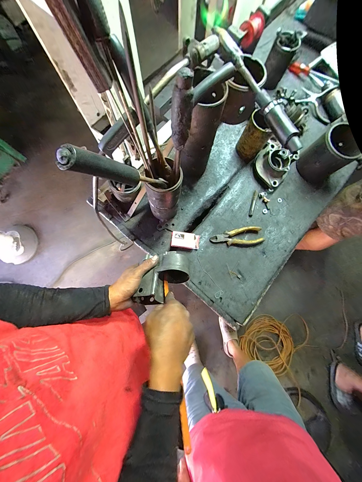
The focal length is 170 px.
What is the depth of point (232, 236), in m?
0.493
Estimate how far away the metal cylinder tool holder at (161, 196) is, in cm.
41.9
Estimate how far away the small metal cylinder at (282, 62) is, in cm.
55.5
